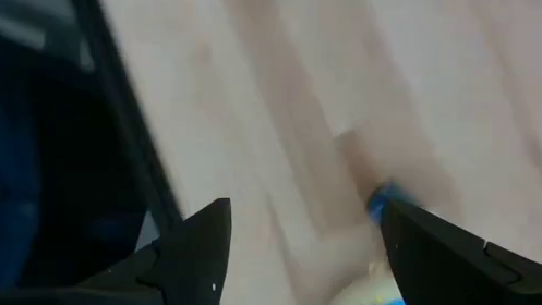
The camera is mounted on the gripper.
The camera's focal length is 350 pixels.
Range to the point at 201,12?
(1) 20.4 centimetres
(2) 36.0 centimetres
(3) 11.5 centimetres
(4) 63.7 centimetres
1
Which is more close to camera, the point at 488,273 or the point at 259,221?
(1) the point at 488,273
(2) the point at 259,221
1
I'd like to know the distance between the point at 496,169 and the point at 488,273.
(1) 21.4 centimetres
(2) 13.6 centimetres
2
